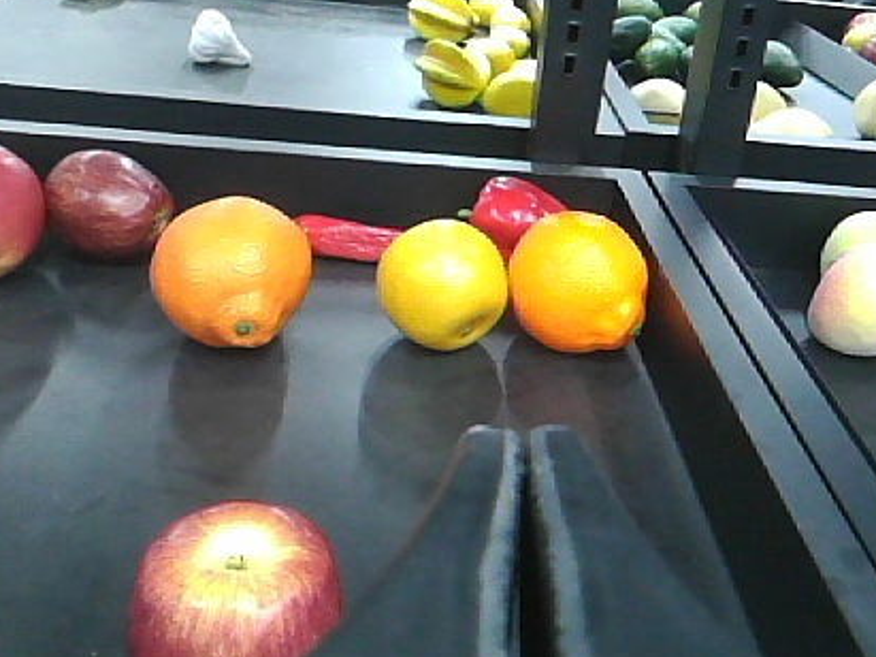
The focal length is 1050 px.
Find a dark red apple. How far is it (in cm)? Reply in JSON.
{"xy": [111, 207], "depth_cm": 71.6}
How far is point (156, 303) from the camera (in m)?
0.70
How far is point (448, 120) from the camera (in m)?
0.92
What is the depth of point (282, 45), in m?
1.32
